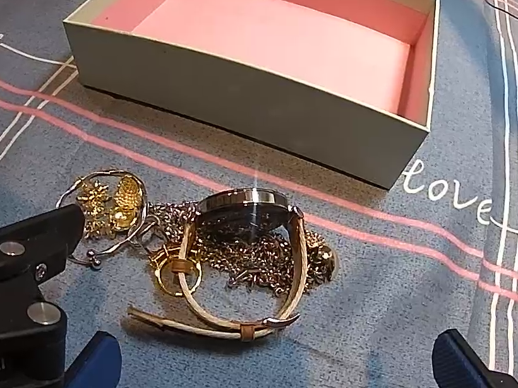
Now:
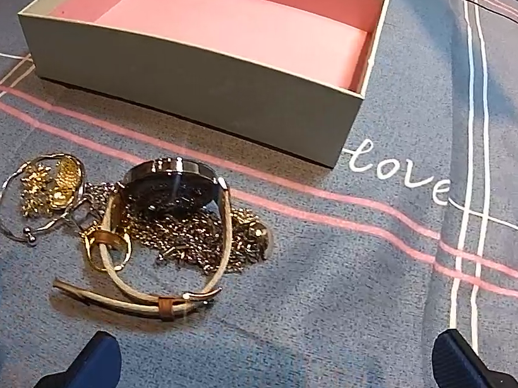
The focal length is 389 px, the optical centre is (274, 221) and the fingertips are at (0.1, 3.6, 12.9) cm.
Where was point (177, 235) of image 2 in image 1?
[246, 258]
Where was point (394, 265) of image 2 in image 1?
[445, 283]
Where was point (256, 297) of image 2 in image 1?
[325, 318]
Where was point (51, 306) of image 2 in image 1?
[123, 331]
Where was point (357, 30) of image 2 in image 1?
[401, 43]
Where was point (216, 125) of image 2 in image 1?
[275, 143]
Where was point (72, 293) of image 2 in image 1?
[150, 320]
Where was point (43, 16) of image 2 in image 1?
[90, 25]
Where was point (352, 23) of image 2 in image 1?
[396, 35]
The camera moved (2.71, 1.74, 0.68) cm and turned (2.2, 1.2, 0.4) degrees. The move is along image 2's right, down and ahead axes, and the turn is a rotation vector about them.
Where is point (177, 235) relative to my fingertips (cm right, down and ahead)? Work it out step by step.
In image 1: (246, 258)
Lens distortion: small
Corrected for the turn = (246, 258) rotated by (-2.2, -1.2, -0.4) degrees = (238, 273)
Shift in x = 238 - 177 = 61 px
Pixels from centre = 238 - 274 = -36 px
Depth = (focal length · move right - pixels from centre · move ahead) / shift = (389 · 2.71 - (-36) · 0.68) / 61 = (1054.19 - (-24.48)) / 61 = 1078.67 / 61 = 17.7 cm
Right of the camera = (x - centre x) · depth / focal length = (177 - 274) · 17.7 / 389 = -4.4 cm
Down from the camera = (y - centre y) · depth / focal length = (235 - 221) · 17.7 / 389 = 0.6 cm
Offset = (right, down, depth) - fingertips = (-4.4, 0.6, 17.7) - (0.1, 3.6, 12.9) = (-4.5, -3.0, 4.8) cm
Between the fingers? no
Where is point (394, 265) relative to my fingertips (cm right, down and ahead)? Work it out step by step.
In image 1: (445, 283)
Lens distortion: too large to triangulate
Depth by eye ≈ 17.8 cm
Right of the camera ≈ 5.7 cm
Down from the camera ≈ 2.1 cm
Offset = (right, down, depth) - fingertips = (5.7, 2.1, 17.8) - (0.1, 3.6, 12.9) = (5.6, -1.5, 4.9) cm
Between the fingers? no
